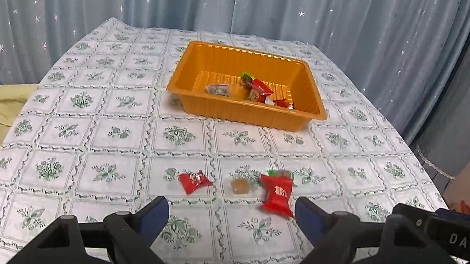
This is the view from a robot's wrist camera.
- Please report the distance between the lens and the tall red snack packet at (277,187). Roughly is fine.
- 33 cm
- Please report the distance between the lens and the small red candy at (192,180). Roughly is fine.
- 33 cm
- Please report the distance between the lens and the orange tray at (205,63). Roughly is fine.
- 56 cm
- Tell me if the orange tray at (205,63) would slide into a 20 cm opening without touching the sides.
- no
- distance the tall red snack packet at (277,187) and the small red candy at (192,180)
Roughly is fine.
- 11 cm
